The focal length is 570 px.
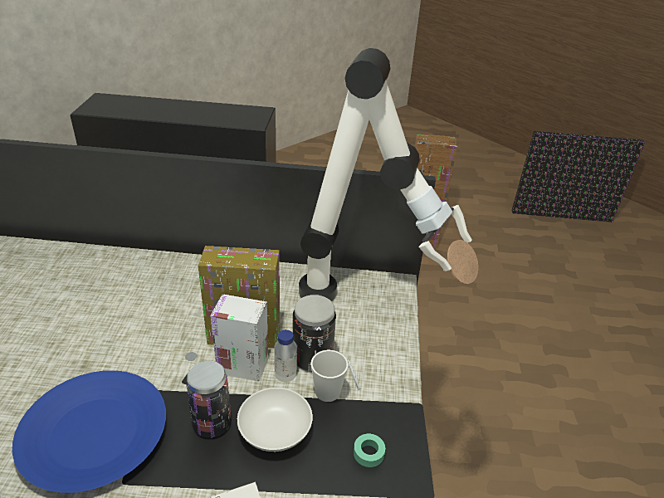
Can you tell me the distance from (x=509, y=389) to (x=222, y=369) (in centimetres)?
171.7

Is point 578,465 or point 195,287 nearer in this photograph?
point 195,287

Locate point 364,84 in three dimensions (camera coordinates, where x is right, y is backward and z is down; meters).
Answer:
(0.059, -1.027, -0.295)

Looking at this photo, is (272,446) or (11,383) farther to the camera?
(11,383)

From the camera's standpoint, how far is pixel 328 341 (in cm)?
115.4

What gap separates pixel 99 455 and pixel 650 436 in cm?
210.0

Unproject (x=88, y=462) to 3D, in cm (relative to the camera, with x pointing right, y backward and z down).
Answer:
(-42.5, -99.9, 37.3)

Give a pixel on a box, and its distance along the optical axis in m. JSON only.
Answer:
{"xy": [241, 336], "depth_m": 1.099}

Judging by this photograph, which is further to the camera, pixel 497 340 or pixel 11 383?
pixel 497 340

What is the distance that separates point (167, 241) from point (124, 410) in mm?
537

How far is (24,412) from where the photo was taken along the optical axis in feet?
3.55

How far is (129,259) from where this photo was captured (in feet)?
4.81

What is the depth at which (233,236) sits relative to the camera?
1.49 metres

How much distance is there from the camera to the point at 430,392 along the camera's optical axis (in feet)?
7.77

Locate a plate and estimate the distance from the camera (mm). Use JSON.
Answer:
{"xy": [89, 431], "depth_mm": 1050}

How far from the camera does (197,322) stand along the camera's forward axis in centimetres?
129.6

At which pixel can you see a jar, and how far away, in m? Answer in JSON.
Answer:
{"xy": [313, 328], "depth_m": 1.119}

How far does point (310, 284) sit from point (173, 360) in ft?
1.16

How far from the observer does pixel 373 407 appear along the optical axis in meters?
1.13

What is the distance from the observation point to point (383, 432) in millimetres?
1082
